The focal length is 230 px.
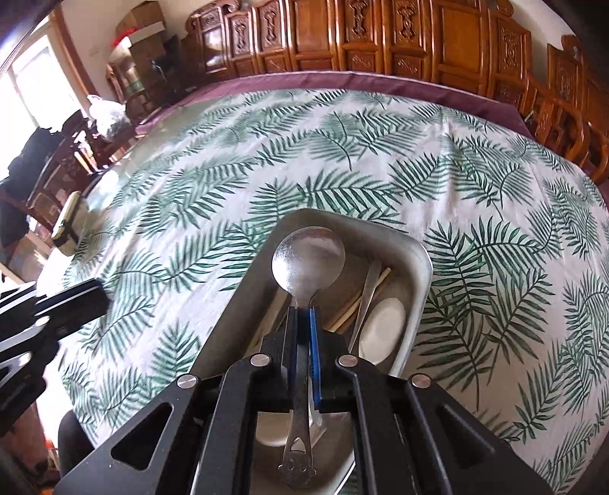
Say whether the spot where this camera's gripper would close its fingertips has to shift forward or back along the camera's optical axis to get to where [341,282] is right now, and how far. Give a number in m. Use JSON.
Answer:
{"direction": "forward", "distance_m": 0.072}

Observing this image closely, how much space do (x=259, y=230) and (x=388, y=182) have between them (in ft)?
0.525

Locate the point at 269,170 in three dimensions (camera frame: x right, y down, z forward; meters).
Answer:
(-0.047, -0.120, 0.307)

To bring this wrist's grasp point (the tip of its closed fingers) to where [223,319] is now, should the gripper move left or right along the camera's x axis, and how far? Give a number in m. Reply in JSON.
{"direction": "left", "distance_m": 0.056}

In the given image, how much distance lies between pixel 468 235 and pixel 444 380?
0.489 ft

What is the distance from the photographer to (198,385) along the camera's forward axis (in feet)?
0.210

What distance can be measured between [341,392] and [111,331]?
31.0cm

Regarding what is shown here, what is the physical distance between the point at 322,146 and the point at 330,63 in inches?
37.61

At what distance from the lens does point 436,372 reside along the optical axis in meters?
0.149

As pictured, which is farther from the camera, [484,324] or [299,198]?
[299,198]

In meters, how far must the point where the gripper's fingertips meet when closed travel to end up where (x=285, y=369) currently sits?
0.054

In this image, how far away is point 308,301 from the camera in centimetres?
13.3

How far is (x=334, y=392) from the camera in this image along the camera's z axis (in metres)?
0.068

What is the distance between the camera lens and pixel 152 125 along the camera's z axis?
3.161ft

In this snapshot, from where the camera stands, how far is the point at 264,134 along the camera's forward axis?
0.369 m

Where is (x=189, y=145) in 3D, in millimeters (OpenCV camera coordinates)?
(-242, -237, 418)

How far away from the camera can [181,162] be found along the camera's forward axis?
1.258 ft

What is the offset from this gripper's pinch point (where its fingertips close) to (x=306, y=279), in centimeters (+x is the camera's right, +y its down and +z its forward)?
(0.1, -2.3, 0.8)

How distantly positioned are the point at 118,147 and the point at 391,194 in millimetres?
1777

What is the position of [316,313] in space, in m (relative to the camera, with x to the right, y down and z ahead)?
(0.006, 0.028, 0.114)

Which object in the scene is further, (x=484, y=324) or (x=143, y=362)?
(x=143, y=362)

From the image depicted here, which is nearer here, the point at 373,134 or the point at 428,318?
the point at 428,318

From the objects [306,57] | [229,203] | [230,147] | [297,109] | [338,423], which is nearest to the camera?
[338,423]

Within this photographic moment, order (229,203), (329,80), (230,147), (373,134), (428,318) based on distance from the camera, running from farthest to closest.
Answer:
(329,80), (230,147), (373,134), (229,203), (428,318)

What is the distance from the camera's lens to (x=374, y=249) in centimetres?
18.4

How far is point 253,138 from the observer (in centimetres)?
37.0

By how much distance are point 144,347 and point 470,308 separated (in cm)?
33.3
